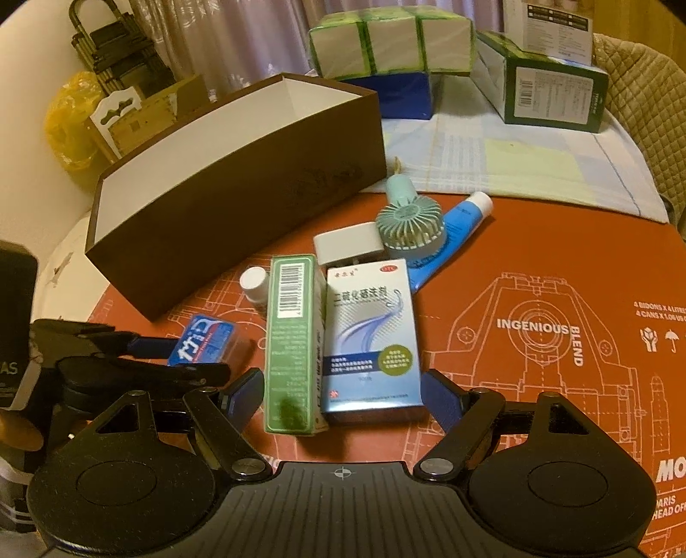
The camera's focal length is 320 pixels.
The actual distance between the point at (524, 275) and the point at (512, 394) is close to 11.7 cm.
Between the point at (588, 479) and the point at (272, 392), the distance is 16.7 cm.
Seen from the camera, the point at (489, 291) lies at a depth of 26.3 cm.
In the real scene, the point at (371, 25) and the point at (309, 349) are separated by 45.3 cm, point to point.
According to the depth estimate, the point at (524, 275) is 26.5 cm from the camera.
